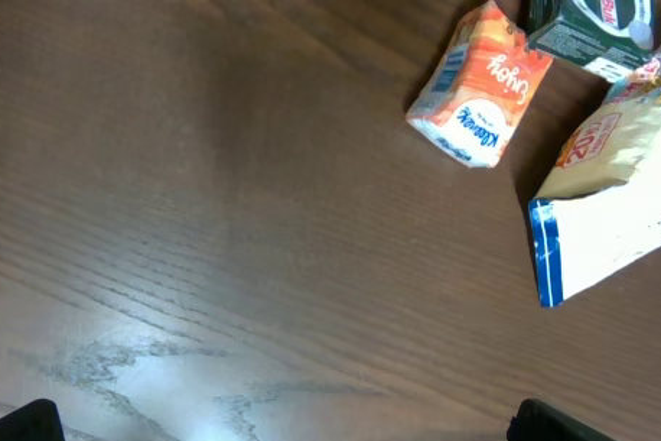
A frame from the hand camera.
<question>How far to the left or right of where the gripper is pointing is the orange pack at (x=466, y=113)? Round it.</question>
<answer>Around 10 cm to the right.</answer>
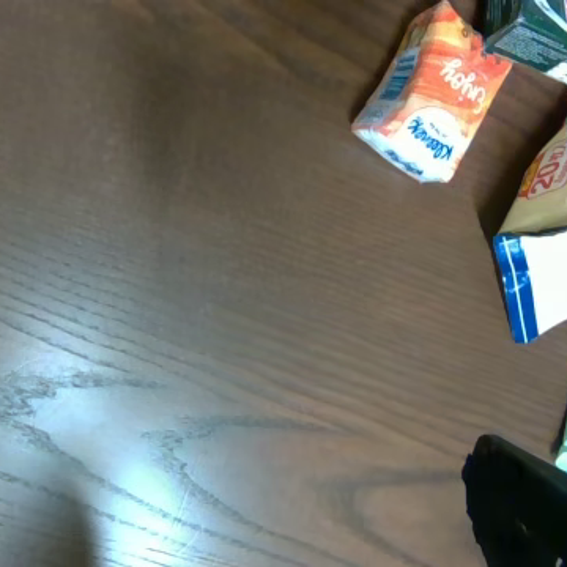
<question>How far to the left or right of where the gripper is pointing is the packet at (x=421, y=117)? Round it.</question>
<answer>Around 10 cm to the right.</answer>
